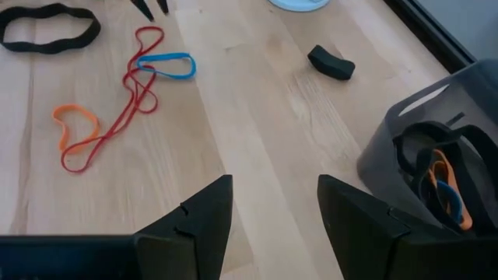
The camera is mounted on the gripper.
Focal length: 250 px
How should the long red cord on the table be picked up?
Pinch it gently and lift slowly to avoid snagging.

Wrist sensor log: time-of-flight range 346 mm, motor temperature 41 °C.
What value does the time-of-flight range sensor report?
346 mm.

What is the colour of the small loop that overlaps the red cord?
Blue.

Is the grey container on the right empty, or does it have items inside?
It has items inside.

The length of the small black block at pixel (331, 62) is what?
0.055 m

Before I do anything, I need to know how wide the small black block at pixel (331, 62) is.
0.023 m

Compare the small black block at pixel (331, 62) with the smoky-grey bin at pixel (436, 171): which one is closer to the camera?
the smoky-grey bin

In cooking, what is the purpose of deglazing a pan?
To loosen browned bits with liquid for a sauce.

